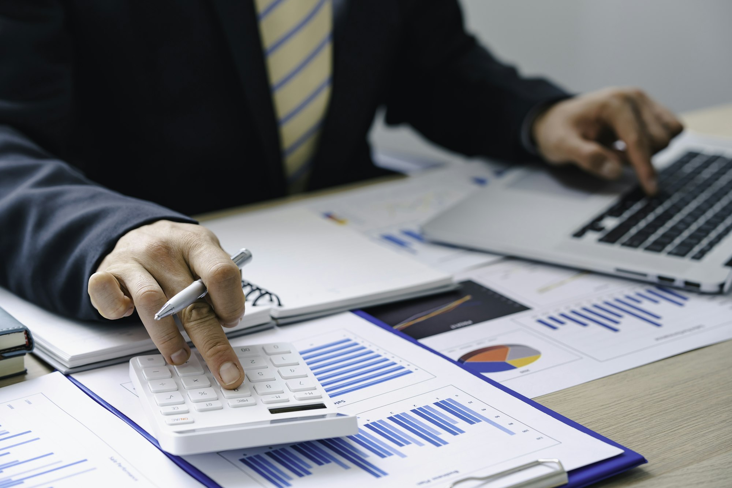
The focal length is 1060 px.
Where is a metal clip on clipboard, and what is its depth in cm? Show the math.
Position in the image: (532, 483)
Endpoints: (447, 487), (566, 472)
Apparent size = √((566 − 447)² + (487 − 472)²) = 120 px
Real size ≈ 7.4 cm
Distance = focal length × real size ÷ apparent size = 1060 × 7.4 ÷ 120 = 65.4 cm
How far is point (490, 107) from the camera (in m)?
1.39
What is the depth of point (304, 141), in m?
1.33
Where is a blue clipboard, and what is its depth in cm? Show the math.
Position in the image: (574, 475)
Endpoints: (356, 310), (626, 470)
Apparent size = √((626 − 356)² + (470 − 310)²) = 314 px
Real size ≈ 19.9 cm
Distance = focal length × real size ÷ apparent size = 1060 × 19.9 ÷ 314 = 67.2 cm
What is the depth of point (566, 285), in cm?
96.9
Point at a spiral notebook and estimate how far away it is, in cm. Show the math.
Position in the image: (320, 265)
Endpoints: (204, 223), (452, 287)
Apparent size = √((452 − 204)² + (287 − 223)²) = 256 px
Real size ≈ 23.2 cm
Distance = focal length × real size ÷ apparent size = 1060 × 23.2 ÷ 256 = 96.1 cm
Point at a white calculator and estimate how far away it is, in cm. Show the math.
Position in the image: (241, 408)
Endpoints: (138, 395), (353, 417)
Apparent size = √((353 − 138)² + (417 − 395)²) = 216 px
Real size ≈ 14.2 cm
Distance = focal length × real size ÷ apparent size = 1060 × 14.2 ÷ 216 = 69.7 cm
